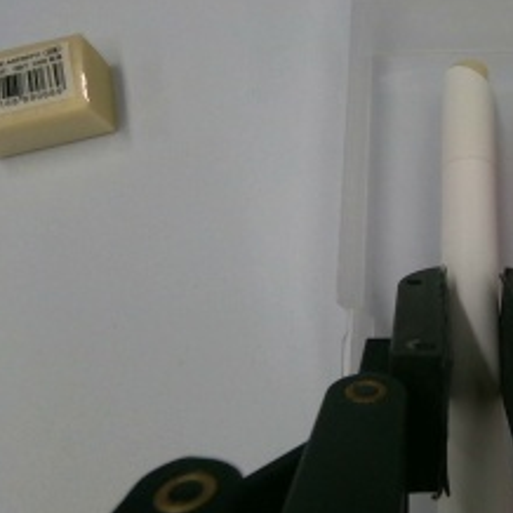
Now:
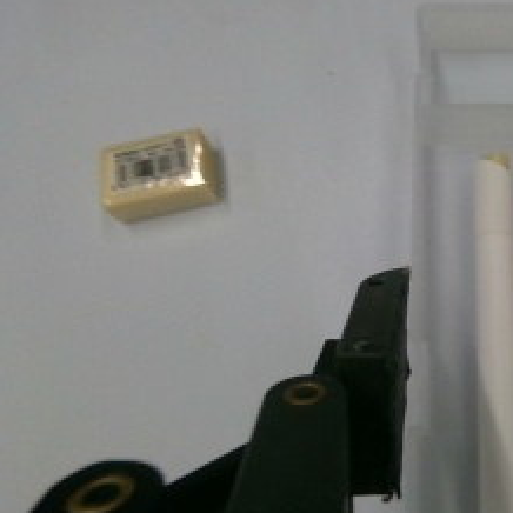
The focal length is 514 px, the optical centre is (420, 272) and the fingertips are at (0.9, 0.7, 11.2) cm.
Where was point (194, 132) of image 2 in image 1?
[74, 40]
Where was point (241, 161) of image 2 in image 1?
[142, 77]
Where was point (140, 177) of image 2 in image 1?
[4, 98]
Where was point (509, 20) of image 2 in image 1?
out of view
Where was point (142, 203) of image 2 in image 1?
[11, 133]
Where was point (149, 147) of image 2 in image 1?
[16, 59]
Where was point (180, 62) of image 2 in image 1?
out of view
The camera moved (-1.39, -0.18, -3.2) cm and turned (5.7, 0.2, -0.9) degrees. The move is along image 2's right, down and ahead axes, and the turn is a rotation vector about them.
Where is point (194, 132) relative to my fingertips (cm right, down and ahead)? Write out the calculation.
Same point in image 1: (74, 40)
Lens distortion: small
Corrected for the turn = (74, 40) rotated by (-5.7, -0.2, 0.9) degrees = (88, 94)
Parallax in x = 88 - 194 = -106 px
Pixels from centre = 88 - 420 = -332 px
Depth = (focal length * move right - pixels from centre * move ahead) / parallax = (514 * (-1.39) - (-332) * (-3.2)) / (-106) = (-714.46 - 1062.4) / (-106) = -1776.86 / (-106) = 16.8 cm
Right of the camera = (x - centre x) * depth / focal length = (194 - 420) * 16.8 / 514 = -7.4 cm
Down from the camera = (y - centre y) * depth / focal length = (132 - 272) * 16.8 / 514 = -4.6 cm
Offset = (right, down, depth) - fingertips = (-7.4, -4.6, 16.8) - (0.9, 0.7, 11.2) = (-8.3, -5.3, 5.6) cm
Between the fingers? no
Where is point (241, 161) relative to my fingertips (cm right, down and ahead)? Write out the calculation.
Same point in image 1: (142, 77)
Lens distortion: small
Corrected for the turn = (142, 77) rotated by (-5.7, -0.2, 0.9) degrees = (151, 129)
Parallax in x = 151 - 241 = -90 px
Pixels from centre = 151 - 420 = -269 px
Depth = (focal length * move right - pixels from centre * move ahead) / parallax = (514 * (-1.39) - (-269) * (-3.2)) / (-90) = (-714.46 - 860.8) / (-90) = -1575.26 / (-90) = 17.5 cm
Right of the camera = (x - centre x) * depth / focal length = (241 - 420) * 17.5 / 514 = -6.1 cm
Down from the camera = (y - centre y) * depth / focal length = (161 - 272) * 17.5 / 514 = -3.8 cm
Offset = (right, down, depth) - fingertips = (-6.1, -3.8, 17.5) - (0.9, 0.7, 11.2) = (-7.0, -4.5, 6.3) cm
Between the fingers? no
